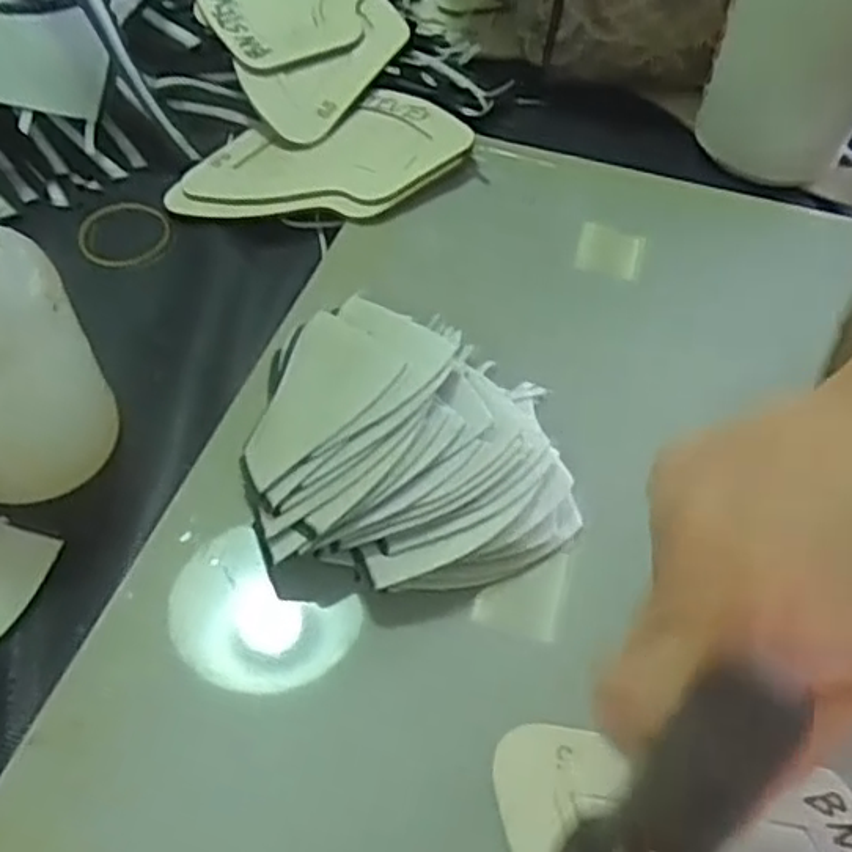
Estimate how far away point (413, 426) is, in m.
0.32
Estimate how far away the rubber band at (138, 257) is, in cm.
45.0
